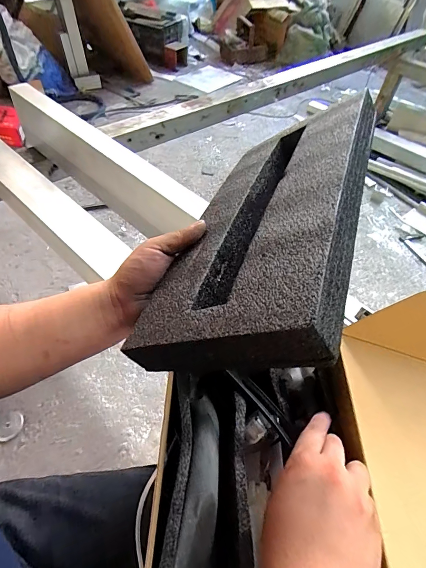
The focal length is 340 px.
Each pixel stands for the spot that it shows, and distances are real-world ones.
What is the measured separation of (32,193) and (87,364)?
20.63 inches

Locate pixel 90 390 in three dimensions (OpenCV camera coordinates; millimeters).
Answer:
(-357, 309, 987)

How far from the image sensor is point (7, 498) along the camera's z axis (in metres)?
0.37

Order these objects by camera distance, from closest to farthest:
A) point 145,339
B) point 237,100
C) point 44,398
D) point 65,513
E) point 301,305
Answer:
point 301,305 < point 145,339 < point 65,513 < point 44,398 < point 237,100

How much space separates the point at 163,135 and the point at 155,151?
2.792ft

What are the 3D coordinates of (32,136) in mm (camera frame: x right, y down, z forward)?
(-556, -455, 1046)

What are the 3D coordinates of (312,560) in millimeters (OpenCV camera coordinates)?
(67, 186, 228)

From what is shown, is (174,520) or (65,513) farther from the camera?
(65,513)

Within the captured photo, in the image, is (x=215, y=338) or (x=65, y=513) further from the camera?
(x=65, y=513)

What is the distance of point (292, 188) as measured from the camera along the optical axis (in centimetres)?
30.9

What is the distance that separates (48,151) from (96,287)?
0.82m

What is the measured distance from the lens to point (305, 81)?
1633mm

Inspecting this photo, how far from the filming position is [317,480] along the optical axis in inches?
10.15

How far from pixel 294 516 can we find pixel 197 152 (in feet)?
6.82

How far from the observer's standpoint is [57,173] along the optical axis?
105.1 centimetres

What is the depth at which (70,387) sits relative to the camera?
3.237 feet

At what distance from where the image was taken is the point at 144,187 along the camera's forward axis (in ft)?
2.29

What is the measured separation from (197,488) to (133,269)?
0.716 ft

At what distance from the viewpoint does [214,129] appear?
7.169ft

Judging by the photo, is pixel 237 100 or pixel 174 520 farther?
pixel 237 100

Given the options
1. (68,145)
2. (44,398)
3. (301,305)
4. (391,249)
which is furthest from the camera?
(391,249)

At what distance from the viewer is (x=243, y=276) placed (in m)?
0.25

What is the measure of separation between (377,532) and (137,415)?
2.624 ft
